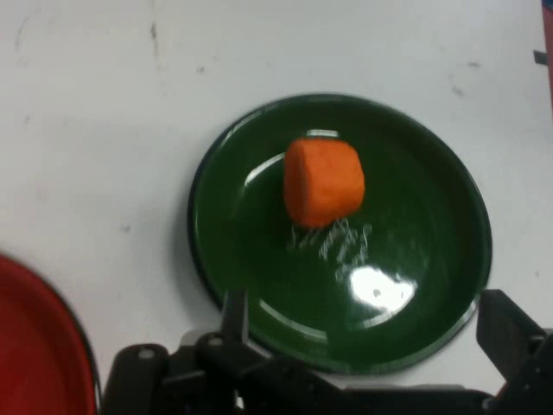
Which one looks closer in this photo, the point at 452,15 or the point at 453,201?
the point at 453,201

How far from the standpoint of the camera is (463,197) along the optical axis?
41.3 centimetres

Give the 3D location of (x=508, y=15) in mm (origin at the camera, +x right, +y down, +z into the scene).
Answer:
(234, -194, 533)

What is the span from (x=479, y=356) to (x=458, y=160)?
0.152 metres

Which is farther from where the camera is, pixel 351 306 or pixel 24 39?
pixel 24 39

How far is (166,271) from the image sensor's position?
0.375 meters

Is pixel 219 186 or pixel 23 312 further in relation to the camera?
pixel 219 186

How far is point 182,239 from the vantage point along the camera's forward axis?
1.272 ft

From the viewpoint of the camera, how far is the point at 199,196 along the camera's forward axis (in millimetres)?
377

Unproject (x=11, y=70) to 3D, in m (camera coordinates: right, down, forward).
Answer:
(-0.220, -0.113, 0.438)

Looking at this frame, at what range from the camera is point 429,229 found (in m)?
0.409

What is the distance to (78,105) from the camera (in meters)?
0.429

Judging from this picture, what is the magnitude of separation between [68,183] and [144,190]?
0.185 feet

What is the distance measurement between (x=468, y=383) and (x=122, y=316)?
242 mm

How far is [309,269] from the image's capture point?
38.3cm

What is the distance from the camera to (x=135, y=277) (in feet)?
1.218

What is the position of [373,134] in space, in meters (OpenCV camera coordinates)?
(0.081, -0.061, 0.439)

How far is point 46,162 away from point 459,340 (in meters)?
0.334

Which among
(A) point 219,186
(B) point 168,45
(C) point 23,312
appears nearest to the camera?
(C) point 23,312

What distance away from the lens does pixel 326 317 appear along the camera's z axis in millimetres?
366

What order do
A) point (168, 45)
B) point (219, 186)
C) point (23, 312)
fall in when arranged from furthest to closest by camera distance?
point (168, 45), point (219, 186), point (23, 312)

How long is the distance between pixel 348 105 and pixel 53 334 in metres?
0.278

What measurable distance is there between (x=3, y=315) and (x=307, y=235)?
21.1 centimetres
